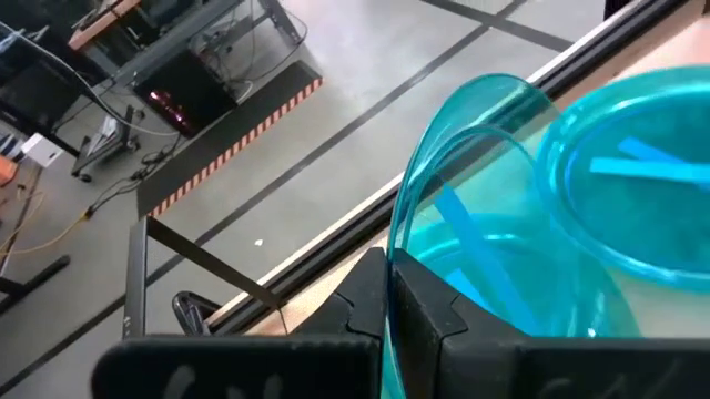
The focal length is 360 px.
Between point (667, 20) and point (465, 235), what's closest to the camera?

point (465, 235)

Please tell me whether point (227, 237) or point (205, 128) is farther from the camera.

point (205, 128)

Could you work out the distance between point (667, 20) and point (205, 128)?

2.67 m

From where this photo was taken, how far away is point (32, 202)?

3.19 m

Depth of point (165, 44) from the viewer?

2.26 m

Next, the distance between point (465, 235) and point (165, 44).

2.66 m

